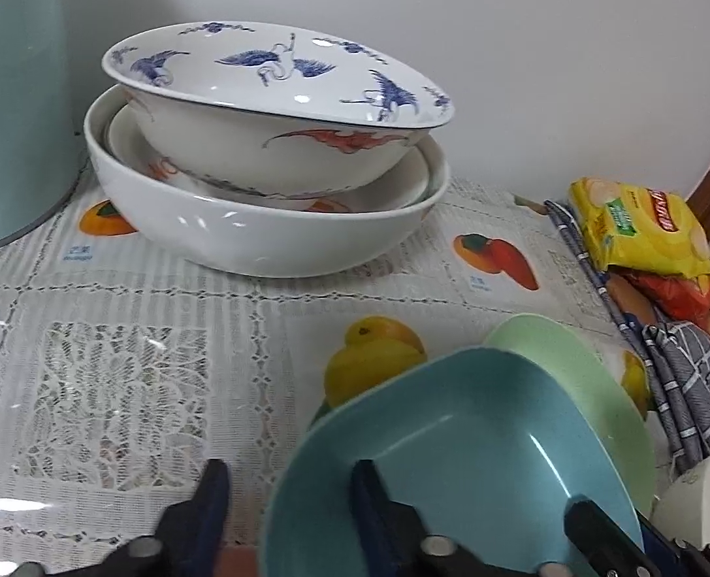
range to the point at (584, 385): 20.9 centimeters
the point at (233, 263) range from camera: 16.4 centimeters
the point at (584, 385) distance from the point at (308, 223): 18.5 centimeters
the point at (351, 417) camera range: 10.9 centimeters
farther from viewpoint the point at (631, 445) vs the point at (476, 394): The point at (631, 445)
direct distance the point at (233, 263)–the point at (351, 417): 8.8 centimeters
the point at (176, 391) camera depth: 14.6 centimeters
